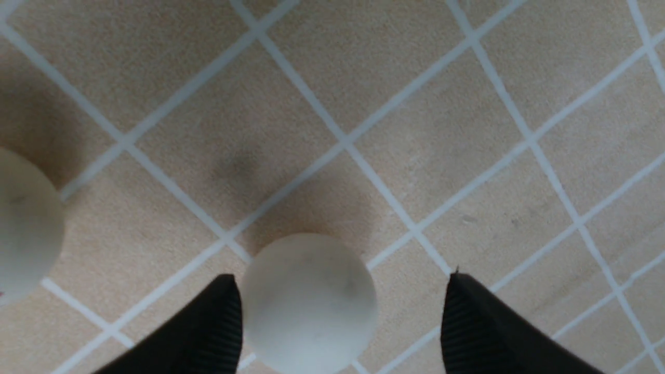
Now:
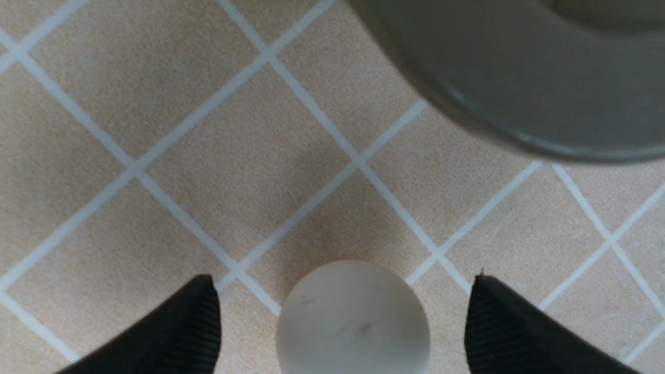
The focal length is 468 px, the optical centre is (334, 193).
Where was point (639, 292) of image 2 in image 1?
[381, 199]
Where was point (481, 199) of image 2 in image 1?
[178, 82]
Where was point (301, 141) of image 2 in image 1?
out of view
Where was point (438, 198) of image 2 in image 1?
[119, 76]
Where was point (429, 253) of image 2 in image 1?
[114, 141]
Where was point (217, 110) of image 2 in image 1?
out of view
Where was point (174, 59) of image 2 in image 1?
out of view
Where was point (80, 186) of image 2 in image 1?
out of view
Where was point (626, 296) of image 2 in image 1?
[365, 203]
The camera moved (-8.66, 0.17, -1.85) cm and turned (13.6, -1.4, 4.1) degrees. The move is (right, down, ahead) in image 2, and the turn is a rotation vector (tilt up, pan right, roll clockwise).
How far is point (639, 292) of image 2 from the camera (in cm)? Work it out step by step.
In image 1: (381, 199)
Lens distortion: small
Corrected for the turn = (381, 199) rotated by (-13.6, 1.4, -4.1) degrees = (399, 309)
Disparity in x = 399 − 639 = -240 px
Pixels from centre = 399 − 334 = 65 px
Depth = (focal length × move right − pixels from centre × move ahead) ÷ disparity = (468 × (-8.66) − 65 × (-1.85)) ÷ (-240) = (-4052.88 − (-120.25)) ÷ (-240) = -3932.63 ÷ (-240) = 16.4 cm
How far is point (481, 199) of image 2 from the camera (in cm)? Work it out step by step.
In image 1: (178, 82)
Lens distortion: small
Corrected for the turn = (178, 82) rotated by (-13.6, 1.4, -4.1) degrees = (191, 206)
Disparity in x = 191 − 481 = -290 px
Pixels from centre = 191 − 334 = -143 px
Depth = (focal length × move right − pixels from centre × move ahead) ÷ disparity = (468 × (-8.66) − (-143) × (-1.85)) ÷ (-290) = (-4052.88 − 264.55) ÷ (-290) = -4317.43 ÷ (-290) = 14.9 cm
